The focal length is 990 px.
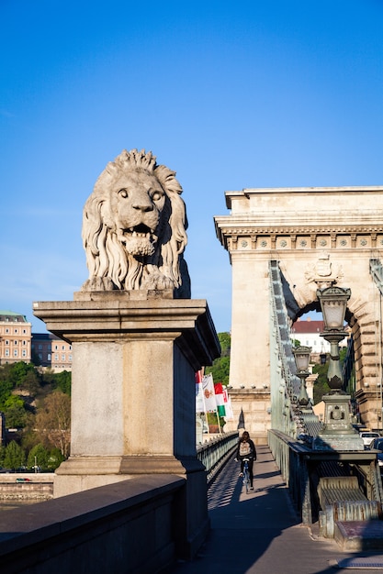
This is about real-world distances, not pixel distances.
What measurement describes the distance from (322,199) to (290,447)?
3752 centimetres

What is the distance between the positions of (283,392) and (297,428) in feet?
36.6

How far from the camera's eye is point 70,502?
15.3ft

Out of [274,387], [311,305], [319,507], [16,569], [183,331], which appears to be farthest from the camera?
[311,305]

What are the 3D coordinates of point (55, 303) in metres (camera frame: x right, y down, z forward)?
(-0.94, 0.12, 6.81)

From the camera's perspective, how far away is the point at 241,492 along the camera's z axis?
18266 millimetres

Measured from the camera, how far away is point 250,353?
4925 centimetres

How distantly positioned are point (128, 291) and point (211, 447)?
17.0 meters

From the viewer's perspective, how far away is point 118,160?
7605mm

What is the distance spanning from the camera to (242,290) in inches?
2004

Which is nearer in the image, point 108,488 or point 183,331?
point 108,488

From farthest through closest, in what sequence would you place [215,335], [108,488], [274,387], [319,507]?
1. [274,387]
2. [319,507]
3. [215,335]
4. [108,488]

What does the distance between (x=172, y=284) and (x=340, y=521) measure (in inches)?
135

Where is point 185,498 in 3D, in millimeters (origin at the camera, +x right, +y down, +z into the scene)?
(-45, 1483, 6930)

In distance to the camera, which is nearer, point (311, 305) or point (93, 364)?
point (93, 364)

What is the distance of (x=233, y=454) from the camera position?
123 feet

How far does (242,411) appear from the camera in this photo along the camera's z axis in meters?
46.5

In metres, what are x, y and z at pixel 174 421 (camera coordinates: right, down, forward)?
(-0.11, 0.93, 6.84)

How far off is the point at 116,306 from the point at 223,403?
31263 millimetres

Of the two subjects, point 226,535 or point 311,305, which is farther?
point 311,305

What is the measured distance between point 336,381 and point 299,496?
1.72m

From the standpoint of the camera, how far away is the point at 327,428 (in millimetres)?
13023

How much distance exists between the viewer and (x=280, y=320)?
4441 centimetres
